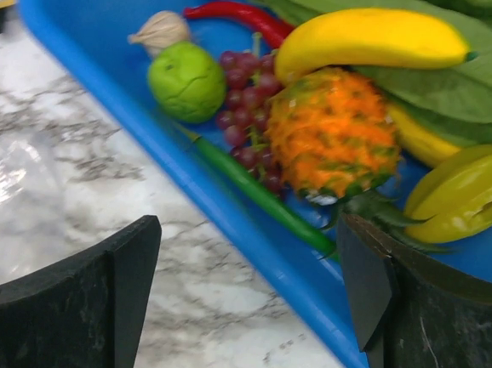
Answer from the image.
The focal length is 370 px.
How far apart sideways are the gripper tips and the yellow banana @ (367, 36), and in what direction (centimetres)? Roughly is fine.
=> 7 cm to the right
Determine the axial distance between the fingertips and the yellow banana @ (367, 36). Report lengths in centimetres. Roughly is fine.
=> 14 cm
